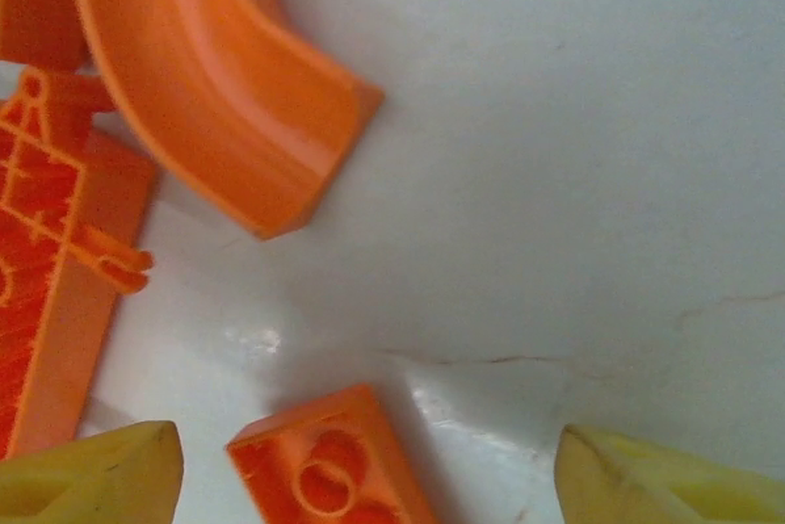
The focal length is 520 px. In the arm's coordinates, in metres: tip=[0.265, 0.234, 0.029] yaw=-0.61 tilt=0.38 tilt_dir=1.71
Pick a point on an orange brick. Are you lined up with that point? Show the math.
Orange brick: at (339, 501)
Going straight down, the gripper lands at: (376, 435)
Offset right in the image ~ -0.008 m
Offset up in the image ~ -0.017 m
Image right, in the arm's axes = (cos(yaw), sin(yaw)) = (cos(-0.61), sin(-0.61)) = (0.820, -0.573)
Image up, in the arm's axes = (-sin(yaw), cos(yaw)) = (0.573, 0.820)
Move = offset right * image right + offset up * image up = -0.008 * (0.820, -0.573) + (-0.017) * (0.573, 0.820) = (-0.016, -0.009) m
Target = tip + move = (0.265, 0.234) + (-0.016, -0.009) = (0.249, 0.225) m
Length of the move = sqrt((-0.016)**2 + (-0.009)**2) = 0.018 m
Lined up (within 0.02 m)? 0.018 < 0.02, so yes
